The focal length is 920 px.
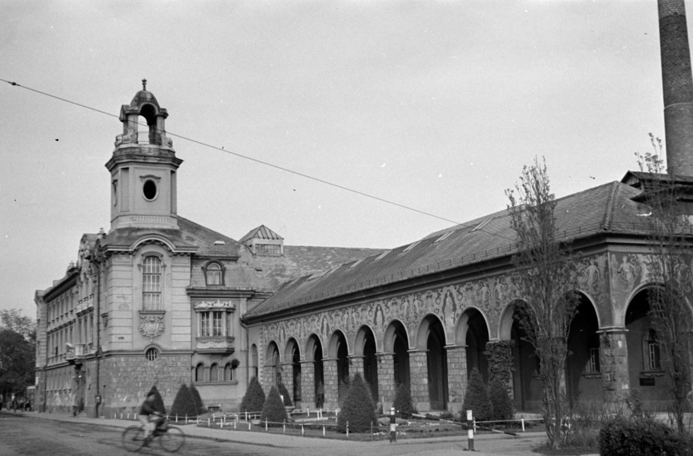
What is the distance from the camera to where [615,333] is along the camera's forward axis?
31703 millimetres

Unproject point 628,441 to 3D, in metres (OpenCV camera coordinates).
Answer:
(5.45, 4.12, 17.84)

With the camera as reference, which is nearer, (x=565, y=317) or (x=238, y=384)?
(x=565, y=317)

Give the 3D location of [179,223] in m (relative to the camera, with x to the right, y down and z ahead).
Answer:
(-12.14, -0.36, 67.25)

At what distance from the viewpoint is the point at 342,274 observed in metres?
56.9

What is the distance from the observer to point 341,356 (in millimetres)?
58312

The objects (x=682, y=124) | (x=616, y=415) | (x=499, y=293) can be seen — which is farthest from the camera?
(x=682, y=124)

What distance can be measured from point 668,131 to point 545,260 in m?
24.0

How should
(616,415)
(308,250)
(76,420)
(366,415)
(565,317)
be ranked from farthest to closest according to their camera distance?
1. (308,250)
2. (76,420)
3. (366,415)
4. (565,317)
5. (616,415)

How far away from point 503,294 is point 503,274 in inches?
32.3

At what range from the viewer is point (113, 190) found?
6369 centimetres

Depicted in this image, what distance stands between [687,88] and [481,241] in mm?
13270

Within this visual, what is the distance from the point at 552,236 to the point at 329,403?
30160 millimetres

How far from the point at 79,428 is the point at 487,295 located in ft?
69.3

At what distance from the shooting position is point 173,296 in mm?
60875

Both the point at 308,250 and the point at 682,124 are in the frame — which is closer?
the point at 682,124

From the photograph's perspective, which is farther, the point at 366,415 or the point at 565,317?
the point at 366,415

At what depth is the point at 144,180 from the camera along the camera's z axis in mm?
61375

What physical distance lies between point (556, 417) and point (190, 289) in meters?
41.1

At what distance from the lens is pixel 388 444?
2695cm

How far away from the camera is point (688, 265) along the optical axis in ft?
79.4

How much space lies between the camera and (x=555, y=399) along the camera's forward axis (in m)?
23.8

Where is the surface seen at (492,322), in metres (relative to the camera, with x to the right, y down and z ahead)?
(5.97, 3.86, 37.66)
